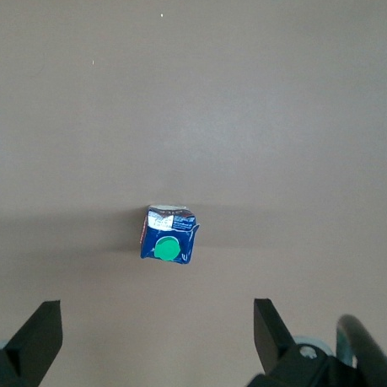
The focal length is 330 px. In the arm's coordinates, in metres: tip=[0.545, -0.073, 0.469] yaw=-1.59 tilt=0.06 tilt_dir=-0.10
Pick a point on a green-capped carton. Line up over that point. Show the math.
Green-capped carton: at (169, 235)
Where the gripper would land: (167, 220)
Error right in the picture: about 0.001 m
Error up in the picture: about -0.019 m
Picture right, in the arm's axes = (cos(yaw), sin(yaw)) = (cos(-1.59), sin(-1.59)) = (-0.019, -1.000)
Picture up, in the arm's axes = (-sin(yaw), cos(yaw)) = (1.000, -0.019)
Move = error right * picture right + error up * picture up = 0.001 * (-0.019, -1.000) + (-0.019) * (1.000, -0.019) = (-0.019, -0.001) m
Goal = tip + move = (0.545, -0.073) + (-0.019, -0.001) = (0.526, -0.074) m
Distance to move = sqrt((-0.019)^2 + (-0.001)^2) = 0.019 m
Lined up to begin with (within 0.02 m)? 0.019 < 0.02, so yes
